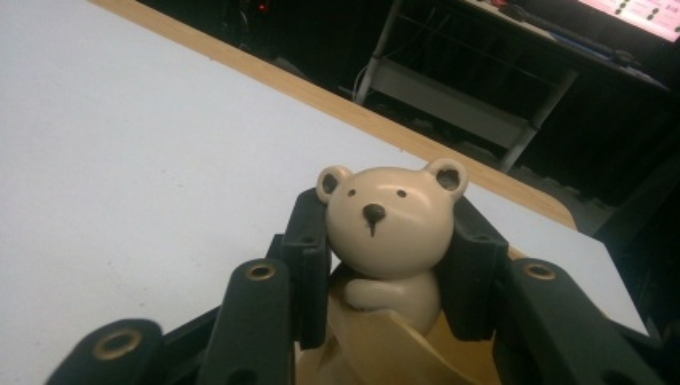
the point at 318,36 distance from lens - 175.0 centimeters.
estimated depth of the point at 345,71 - 171.7 centimeters.
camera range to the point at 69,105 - 21.8 centimeters.
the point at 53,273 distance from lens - 13.9 centimeters.
